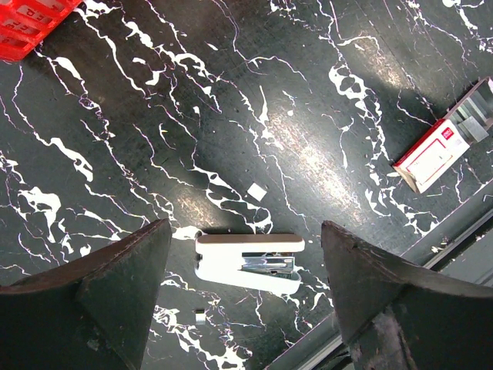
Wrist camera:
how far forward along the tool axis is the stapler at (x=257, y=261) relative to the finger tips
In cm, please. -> About 5.2 cm.
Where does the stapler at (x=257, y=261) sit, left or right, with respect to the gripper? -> Right.
